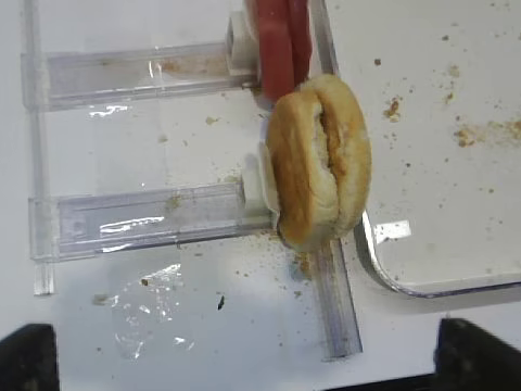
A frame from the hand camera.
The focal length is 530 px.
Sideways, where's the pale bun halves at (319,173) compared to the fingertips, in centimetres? Maybe 3.8 centimetres to the right.
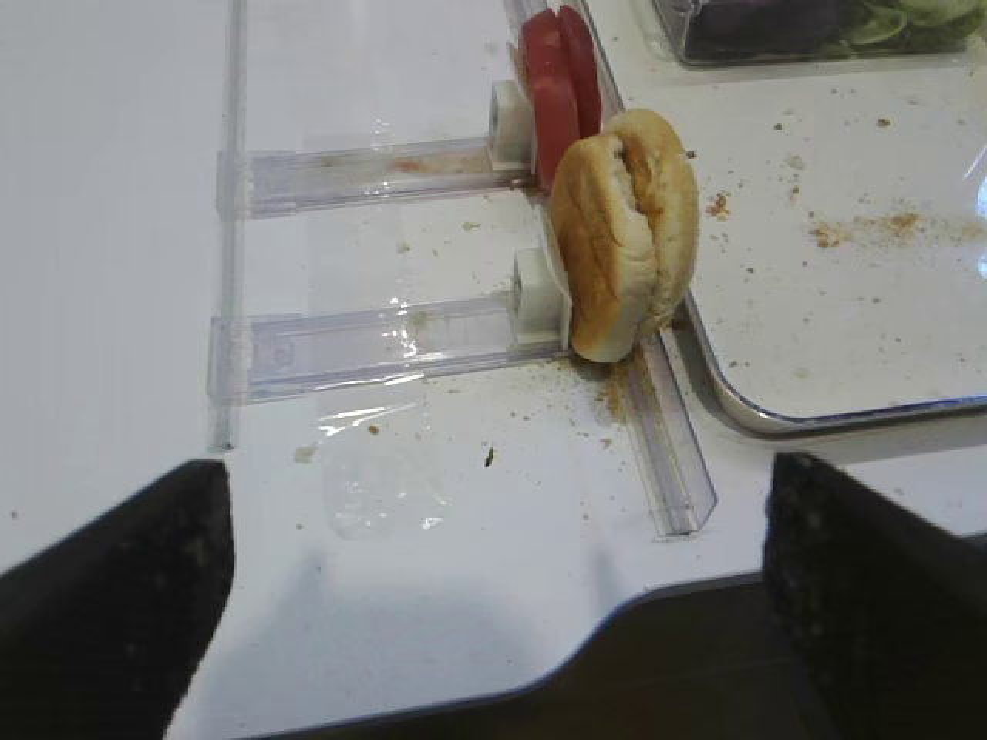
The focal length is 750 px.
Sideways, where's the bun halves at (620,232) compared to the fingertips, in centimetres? Maybe 4.4 centimetres to the right.
